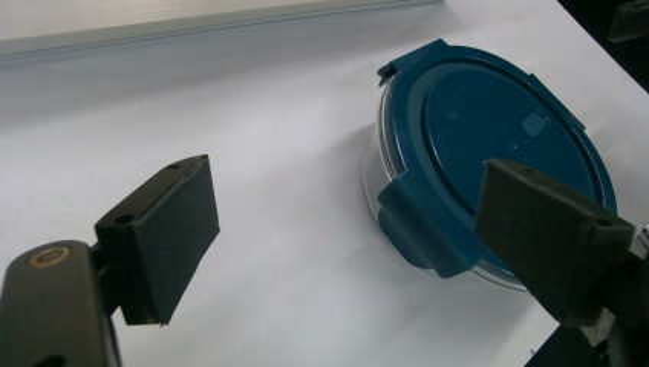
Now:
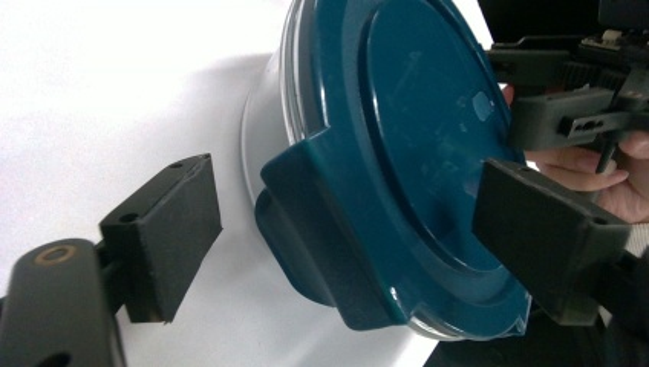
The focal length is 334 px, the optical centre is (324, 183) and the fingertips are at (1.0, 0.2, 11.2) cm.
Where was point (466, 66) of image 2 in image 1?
[515, 98]
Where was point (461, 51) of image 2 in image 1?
[511, 91]
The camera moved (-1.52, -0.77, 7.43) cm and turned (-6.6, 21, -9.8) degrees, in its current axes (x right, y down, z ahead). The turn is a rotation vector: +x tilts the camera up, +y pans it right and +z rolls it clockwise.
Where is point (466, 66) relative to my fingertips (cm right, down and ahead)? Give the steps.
In image 1: (515, 98)
Lens distortion: small
With the camera's turn undone = (515, 98) rotated by (6.6, -21, 9.8) degrees = (392, 91)
Shift in x = 392 - 466 = -74 px
Pixels from centre = 392 - 324 = 68 px
Depth = (focal length · move right - pixels from centre · move ahead) / shift = (334 · (-1.52) - 68 · 7.43) / (-74) = (-507.68 - 505.24) / (-74) = -1012.92 / (-74) = 13.7 cm
Right of the camera = (x - centre x) · depth / focal length = (466 - 324) · 13.7 / 334 = 5.8 cm
Down from the camera = (y - centre y) · depth / focal length = (66 - 183) · 13.7 / 334 = -4.8 cm
Offset = (right, down, depth) - fingertips = (5.8, -4.8, 13.7) - (1.0, 0.2, 11.2) = (4.8, -5.0, 2.5) cm
Between the fingers? no
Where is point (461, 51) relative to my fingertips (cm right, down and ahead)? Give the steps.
In image 1: (511, 91)
Lens distortion: small
With the camera's turn undone = (511, 91) rotated by (6.6, -21, 9.8) degrees = (390, 83)
Shift in x = 390 - 461 = -71 px
Pixels from centre = 390 - 324 = 66 px
Depth = (focal length · move right - pixels from centre · move ahead) / shift = (334 · (-1.52) - 66 · 7.43) / (-71) = (-507.68 - 490.38) / (-71) = -998.06 / (-71) = 14.1 cm
Right of the camera = (x - centre x) · depth / focal length = (461 - 324) · 14.1 / 334 = 5.8 cm
Down from the camera = (y - centre y) · depth / focal length = (51 - 183) · 14.1 / 334 = -5.6 cm
Offset = (right, down, depth) - fingertips = (5.8, -5.6, 14.1) - (1.0, 0.2, 11.2) = (4.8, -5.8, 2.9) cm
Between the fingers? no
